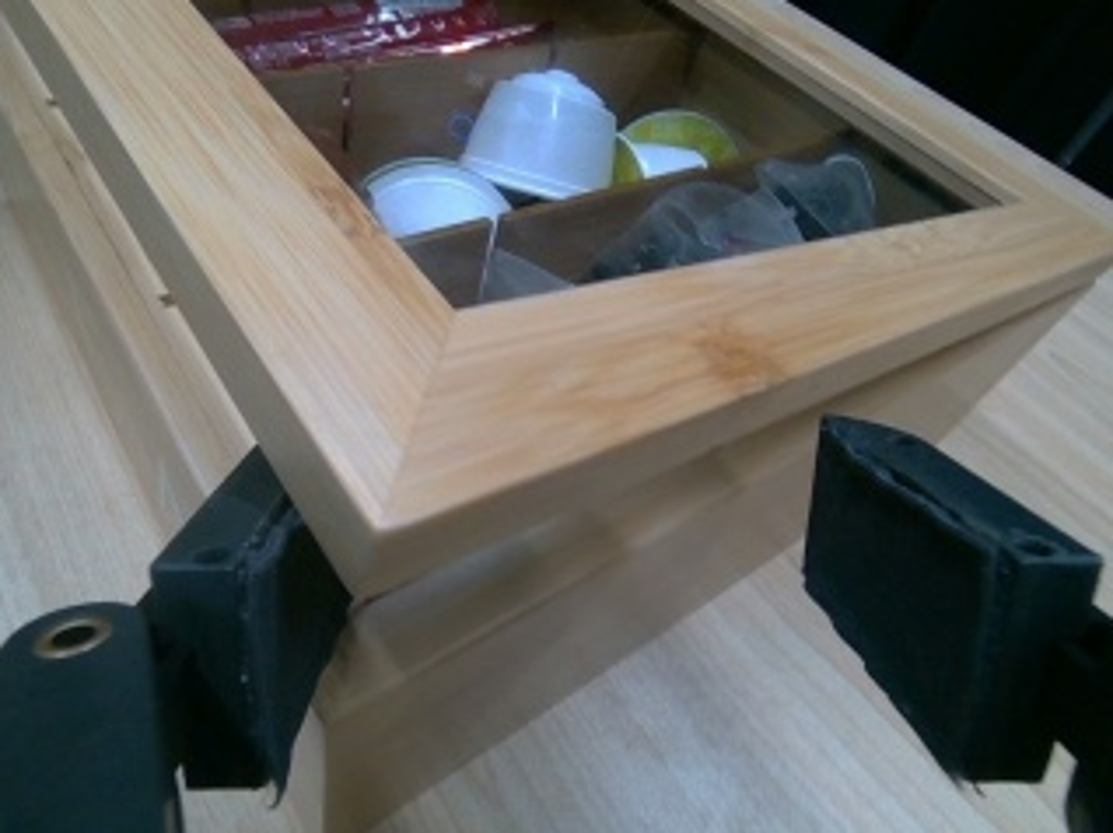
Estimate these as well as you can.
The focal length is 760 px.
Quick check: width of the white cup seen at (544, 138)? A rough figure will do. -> approx. 0.04 metres
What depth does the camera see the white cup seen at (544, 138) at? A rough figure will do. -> approx. 0.21 metres
